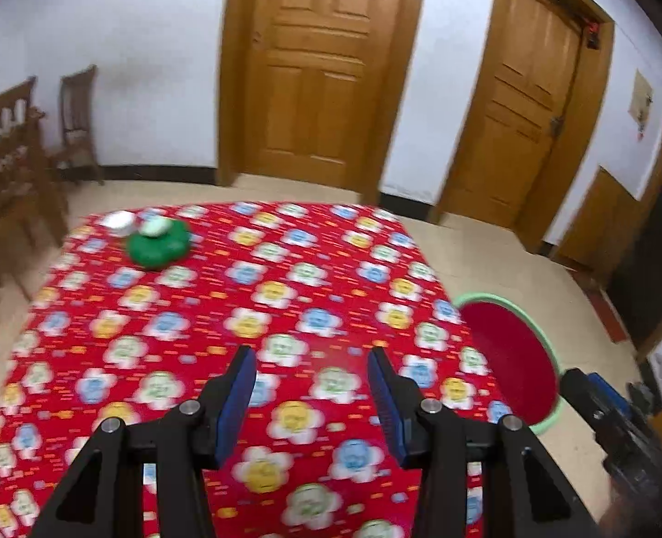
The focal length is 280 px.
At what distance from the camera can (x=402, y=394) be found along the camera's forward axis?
0.084 metres

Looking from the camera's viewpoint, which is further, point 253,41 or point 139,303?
point 253,41

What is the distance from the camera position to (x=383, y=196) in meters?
1.606

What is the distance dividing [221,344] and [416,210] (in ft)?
5.227

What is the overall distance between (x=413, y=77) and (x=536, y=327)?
129.8 centimetres

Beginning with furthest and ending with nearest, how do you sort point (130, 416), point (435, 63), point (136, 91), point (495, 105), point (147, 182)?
point (147, 182) → point (495, 105) → point (136, 91) → point (435, 63) → point (130, 416)

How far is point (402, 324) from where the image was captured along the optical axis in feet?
0.988

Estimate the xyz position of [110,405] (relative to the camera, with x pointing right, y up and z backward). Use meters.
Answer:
(-0.193, -0.119, -0.170)

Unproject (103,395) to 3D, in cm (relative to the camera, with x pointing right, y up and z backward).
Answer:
(-20.5, -11.3, -17.4)

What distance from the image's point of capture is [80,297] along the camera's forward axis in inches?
9.54

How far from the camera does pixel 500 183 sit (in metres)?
1.693

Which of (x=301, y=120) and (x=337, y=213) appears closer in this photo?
(x=337, y=213)

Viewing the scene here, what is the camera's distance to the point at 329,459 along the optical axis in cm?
18.4

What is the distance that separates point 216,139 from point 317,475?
5.430ft

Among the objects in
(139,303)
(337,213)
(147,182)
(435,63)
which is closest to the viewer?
(139,303)

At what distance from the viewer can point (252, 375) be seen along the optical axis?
0.109 meters

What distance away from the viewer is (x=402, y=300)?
33.0cm

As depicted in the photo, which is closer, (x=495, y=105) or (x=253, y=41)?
(x=253, y=41)

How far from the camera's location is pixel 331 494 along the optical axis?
0.529 ft

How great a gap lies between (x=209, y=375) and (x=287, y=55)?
167.8 cm

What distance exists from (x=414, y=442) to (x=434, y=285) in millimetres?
320

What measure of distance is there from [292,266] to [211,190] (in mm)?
1480

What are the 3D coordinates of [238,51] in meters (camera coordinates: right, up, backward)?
(-0.473, 1.187, -1.134)
